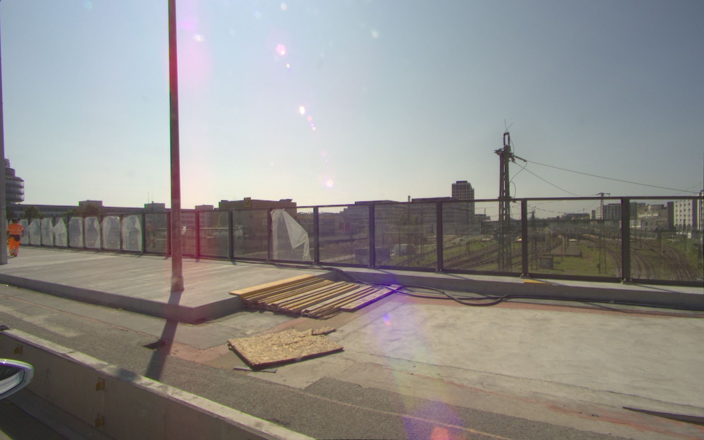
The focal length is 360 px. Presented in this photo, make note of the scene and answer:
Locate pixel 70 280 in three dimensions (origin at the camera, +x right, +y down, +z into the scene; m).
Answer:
(-7.30, 1.34, 9.31)

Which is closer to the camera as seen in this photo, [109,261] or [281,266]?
[281,266]

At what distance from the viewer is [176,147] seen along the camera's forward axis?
7725mm

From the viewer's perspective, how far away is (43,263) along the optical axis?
13361 millimetres

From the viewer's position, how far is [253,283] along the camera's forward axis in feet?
27.5

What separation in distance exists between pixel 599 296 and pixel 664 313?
1.05 meters

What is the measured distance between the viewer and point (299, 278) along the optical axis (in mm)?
8932

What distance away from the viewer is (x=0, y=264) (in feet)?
42.8

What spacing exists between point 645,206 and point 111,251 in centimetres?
2040

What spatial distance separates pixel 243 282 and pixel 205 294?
1235mm

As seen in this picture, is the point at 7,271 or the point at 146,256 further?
the point at 146,256

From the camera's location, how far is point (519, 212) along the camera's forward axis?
864cm

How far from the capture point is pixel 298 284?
8.44 meters

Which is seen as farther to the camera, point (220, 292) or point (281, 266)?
point (281, 266)

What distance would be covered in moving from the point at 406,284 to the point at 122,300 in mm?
6329

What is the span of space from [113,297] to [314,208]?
5.75m

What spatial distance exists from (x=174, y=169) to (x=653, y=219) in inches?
403

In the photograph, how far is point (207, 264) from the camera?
1191cm

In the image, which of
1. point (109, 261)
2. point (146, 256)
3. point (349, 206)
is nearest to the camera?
point (349, 206)

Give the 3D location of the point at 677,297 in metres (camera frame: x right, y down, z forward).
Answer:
(6.26, 1.31, 6.94)

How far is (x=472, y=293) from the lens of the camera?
814 cm

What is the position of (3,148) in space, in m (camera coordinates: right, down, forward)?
(-13.21, -2.83, 13.61)

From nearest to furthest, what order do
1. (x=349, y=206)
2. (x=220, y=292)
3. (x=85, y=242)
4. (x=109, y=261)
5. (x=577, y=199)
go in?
1. (x=220, y=292)
2. (x=577, y=199)
3. (x=349, y=206)
4. (x=109, y=261)
5. (x=85, y=242)
